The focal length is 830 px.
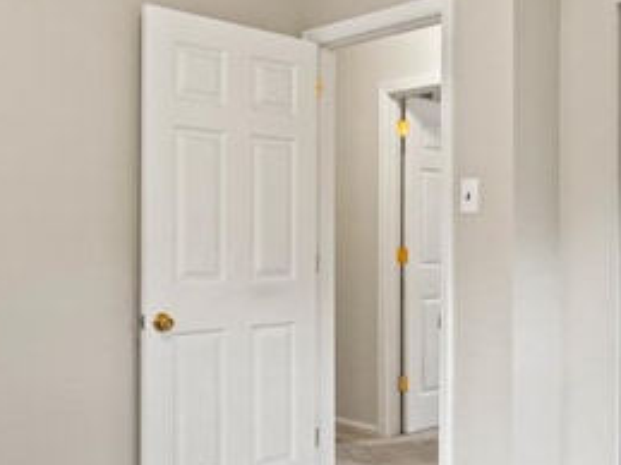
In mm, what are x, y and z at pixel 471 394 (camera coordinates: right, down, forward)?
(580, 585, 2910)

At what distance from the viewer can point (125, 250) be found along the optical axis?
3.23 meters

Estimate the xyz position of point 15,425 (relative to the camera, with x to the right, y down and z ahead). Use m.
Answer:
(-0.96, 0.65, 2.98)

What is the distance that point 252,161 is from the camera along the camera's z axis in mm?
3423

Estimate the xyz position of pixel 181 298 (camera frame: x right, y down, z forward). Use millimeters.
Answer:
(-464, 249, 3226)

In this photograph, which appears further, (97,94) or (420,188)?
(420,188)

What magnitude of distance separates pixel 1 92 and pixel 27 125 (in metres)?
0.13

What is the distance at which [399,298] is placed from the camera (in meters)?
4.92

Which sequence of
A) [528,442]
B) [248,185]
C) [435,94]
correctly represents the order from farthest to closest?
[435,94], [248,185], [528,442]

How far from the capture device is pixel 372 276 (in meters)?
4.94

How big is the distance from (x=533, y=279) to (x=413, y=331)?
2.13 m

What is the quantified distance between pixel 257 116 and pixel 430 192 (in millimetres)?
1848

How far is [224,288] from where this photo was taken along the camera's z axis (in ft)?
11.0

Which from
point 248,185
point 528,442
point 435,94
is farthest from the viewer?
point 435,94

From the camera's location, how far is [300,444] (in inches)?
141

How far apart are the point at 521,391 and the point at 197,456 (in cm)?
128

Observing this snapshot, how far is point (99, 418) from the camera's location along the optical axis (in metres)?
3.17

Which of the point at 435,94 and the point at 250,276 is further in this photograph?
the point at 435,94

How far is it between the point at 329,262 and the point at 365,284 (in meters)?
1.32

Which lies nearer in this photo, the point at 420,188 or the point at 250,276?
the point at 250,276

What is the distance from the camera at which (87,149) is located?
124 inches

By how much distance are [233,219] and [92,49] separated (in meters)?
0.79

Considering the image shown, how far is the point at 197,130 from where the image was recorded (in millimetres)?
3289
